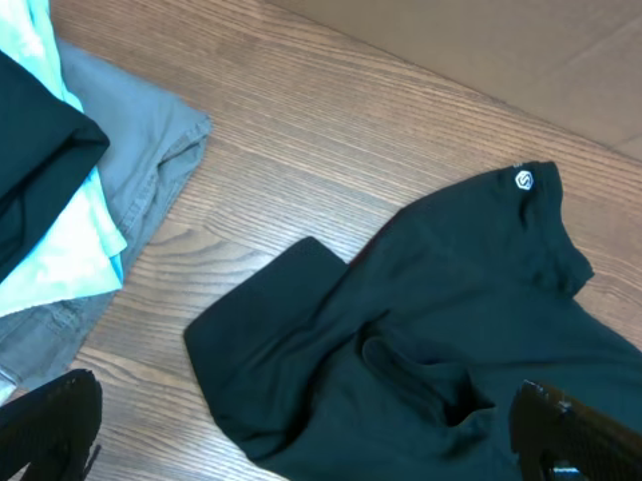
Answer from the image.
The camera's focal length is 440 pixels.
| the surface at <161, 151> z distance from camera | 0.322 m |
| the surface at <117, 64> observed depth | 0.402 m |
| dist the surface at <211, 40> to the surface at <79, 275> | 0.268 m |
